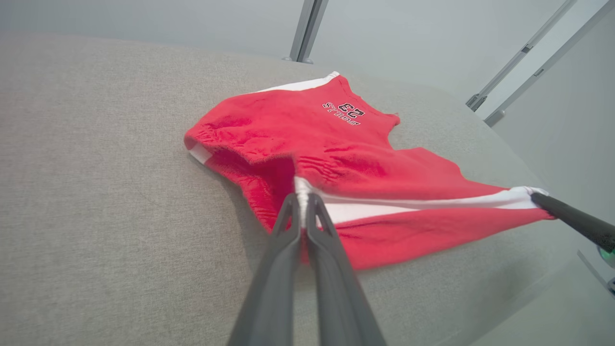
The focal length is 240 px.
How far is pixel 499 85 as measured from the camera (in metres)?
1.097

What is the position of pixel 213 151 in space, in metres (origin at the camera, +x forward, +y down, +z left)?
(0.218, -0.030, 0.089)

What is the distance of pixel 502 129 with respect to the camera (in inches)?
42.06

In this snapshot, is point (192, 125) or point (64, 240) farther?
point (192, 125)

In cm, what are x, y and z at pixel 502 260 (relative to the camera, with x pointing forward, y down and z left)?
(31.2, 10.4, -26.3)

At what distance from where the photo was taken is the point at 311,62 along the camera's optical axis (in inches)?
30.33

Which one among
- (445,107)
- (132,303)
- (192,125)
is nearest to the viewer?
(132,303)

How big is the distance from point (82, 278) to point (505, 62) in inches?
59.43

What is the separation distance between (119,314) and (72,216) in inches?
3.29

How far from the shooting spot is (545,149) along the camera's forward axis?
2.979ft

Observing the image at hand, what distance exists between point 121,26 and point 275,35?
1.216 ft

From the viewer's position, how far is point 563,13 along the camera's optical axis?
85.2cm

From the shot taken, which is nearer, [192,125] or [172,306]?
[172,306]

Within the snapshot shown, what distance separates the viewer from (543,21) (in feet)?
2.950

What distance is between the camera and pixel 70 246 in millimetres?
162

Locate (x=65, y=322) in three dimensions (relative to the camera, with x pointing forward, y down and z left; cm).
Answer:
(14.1, 9.0, 15.8)

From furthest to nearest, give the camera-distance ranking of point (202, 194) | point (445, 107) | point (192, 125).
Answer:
point (445, 107) > point (192, 125) > point (202, 194)

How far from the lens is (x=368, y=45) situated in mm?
789

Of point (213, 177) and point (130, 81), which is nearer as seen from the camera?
point (213, 177)

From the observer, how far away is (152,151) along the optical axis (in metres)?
0.222

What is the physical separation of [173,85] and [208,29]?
417mm

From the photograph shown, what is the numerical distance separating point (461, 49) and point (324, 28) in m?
0.600

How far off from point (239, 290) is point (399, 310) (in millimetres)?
154
